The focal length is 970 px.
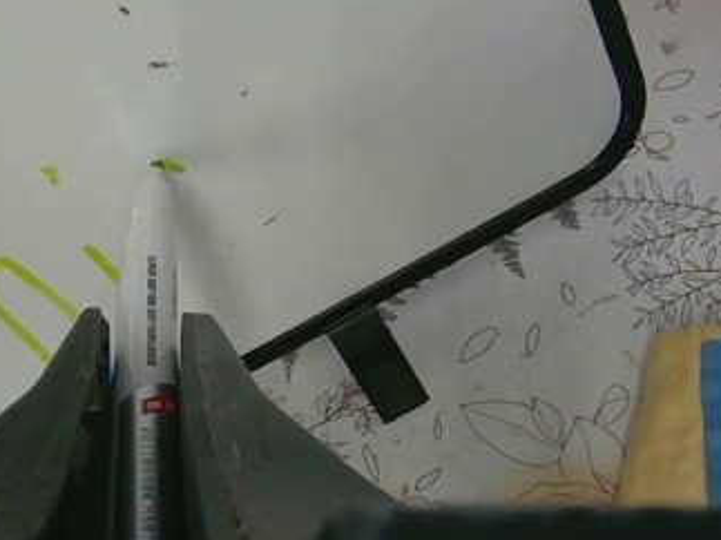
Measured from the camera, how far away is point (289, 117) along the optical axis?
0.21 metres

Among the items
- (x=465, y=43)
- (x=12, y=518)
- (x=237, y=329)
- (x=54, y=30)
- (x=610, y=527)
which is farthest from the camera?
(x=237, y=329)

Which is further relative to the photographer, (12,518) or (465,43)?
(465,43)

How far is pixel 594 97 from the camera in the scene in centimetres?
23.5

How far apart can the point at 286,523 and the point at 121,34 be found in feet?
0.47

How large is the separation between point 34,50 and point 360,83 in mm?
71

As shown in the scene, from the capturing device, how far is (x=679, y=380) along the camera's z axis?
0.784 feet

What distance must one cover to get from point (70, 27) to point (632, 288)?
0.513 feet

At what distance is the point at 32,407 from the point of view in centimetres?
10.0

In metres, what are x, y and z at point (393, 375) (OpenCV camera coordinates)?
(0.007, 0.025, 0.239)

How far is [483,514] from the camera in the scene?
37 millimetres

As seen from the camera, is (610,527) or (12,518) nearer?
(610,527)

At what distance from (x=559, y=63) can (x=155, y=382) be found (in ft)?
0.46

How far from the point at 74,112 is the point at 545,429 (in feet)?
0.46

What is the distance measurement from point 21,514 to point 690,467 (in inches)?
7.31

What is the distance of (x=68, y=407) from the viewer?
0.329 ft

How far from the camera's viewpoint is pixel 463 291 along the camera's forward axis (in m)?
0.27

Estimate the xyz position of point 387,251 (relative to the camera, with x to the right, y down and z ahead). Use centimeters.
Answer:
(0.5, -0.5, 23.8)

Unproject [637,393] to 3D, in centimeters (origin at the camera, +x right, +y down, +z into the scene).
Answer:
(6.5, 3.0, 25.5)

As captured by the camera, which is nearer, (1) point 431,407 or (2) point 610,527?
(2) point 610,527

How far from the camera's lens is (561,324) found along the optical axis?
26.4 centimetres

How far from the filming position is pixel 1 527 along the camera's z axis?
0.223ft

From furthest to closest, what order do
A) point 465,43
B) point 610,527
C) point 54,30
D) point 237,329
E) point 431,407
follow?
point 431,407 > point 237,329 > point 465,43 > point 54,30 > point 610,527
